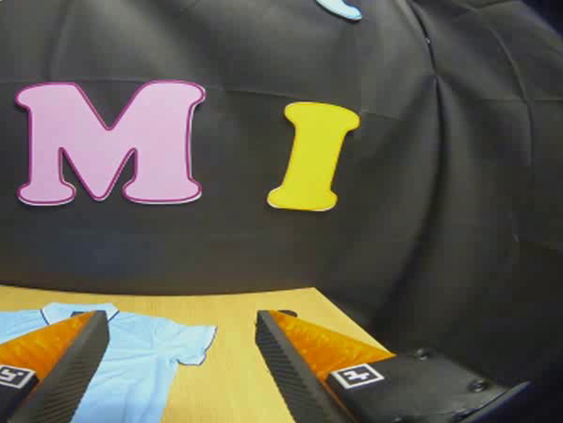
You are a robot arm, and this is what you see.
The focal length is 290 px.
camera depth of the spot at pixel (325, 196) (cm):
69
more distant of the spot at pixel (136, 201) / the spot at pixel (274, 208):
spot at pixel (274, 208)
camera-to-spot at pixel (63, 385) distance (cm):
6
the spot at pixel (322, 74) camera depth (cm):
56
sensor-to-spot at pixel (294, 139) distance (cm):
60
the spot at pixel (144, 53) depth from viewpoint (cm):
41
